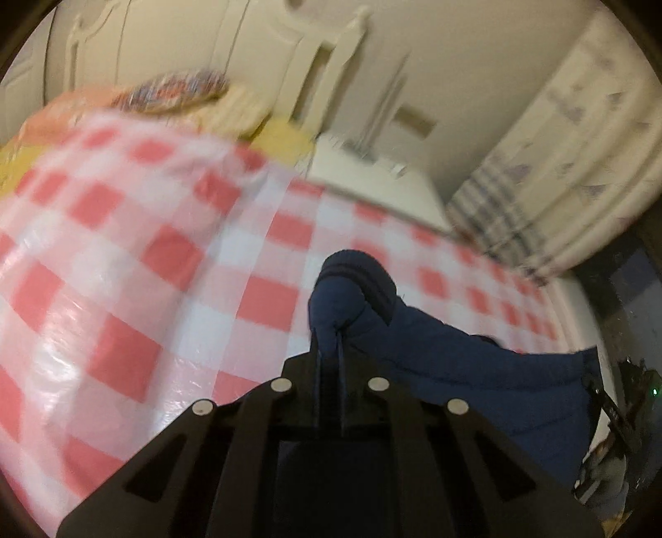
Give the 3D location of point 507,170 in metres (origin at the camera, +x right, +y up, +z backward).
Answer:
(0.642, 0.368, -0.707)

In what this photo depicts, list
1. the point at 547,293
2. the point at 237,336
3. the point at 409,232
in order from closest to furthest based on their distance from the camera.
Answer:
1. the point at 237,336
2. the point at 409,232
3. the point at 547,293

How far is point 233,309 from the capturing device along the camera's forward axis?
0.244 m

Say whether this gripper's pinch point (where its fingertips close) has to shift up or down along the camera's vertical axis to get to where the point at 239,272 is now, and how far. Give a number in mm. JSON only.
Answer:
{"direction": "up", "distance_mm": 34}

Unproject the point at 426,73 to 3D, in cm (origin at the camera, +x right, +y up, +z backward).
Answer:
(38.0, 78.5, -73.1)

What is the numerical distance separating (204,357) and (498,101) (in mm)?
1298

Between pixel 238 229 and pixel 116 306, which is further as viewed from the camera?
pixel 238 229

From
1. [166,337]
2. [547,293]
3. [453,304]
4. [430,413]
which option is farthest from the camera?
[547,293]

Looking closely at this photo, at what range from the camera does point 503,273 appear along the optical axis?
0.518 metres

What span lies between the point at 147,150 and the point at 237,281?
224mm

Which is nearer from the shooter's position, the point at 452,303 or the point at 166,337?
the point at 166,337

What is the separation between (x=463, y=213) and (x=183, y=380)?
0.996m

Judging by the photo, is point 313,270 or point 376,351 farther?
point 313,270

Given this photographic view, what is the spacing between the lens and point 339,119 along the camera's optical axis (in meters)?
0.925

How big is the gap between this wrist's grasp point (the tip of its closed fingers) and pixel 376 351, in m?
0.042

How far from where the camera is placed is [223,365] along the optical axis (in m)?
0.207

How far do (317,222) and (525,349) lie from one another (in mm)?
471

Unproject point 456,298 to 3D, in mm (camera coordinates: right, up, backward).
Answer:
(209, -44, -387)

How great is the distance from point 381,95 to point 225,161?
0.828 metres

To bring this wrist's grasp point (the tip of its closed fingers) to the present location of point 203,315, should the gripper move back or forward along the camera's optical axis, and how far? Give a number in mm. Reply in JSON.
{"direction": "forward", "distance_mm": 96}

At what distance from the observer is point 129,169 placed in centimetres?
21.9

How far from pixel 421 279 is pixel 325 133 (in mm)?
847

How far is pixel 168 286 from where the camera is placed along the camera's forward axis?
210mm

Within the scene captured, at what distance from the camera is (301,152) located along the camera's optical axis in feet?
2.629

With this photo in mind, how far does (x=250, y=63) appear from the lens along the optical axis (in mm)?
709

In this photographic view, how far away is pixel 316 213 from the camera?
376 mm

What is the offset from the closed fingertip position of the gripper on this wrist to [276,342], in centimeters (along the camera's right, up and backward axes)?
(-5.3, -3.4, -11.1)
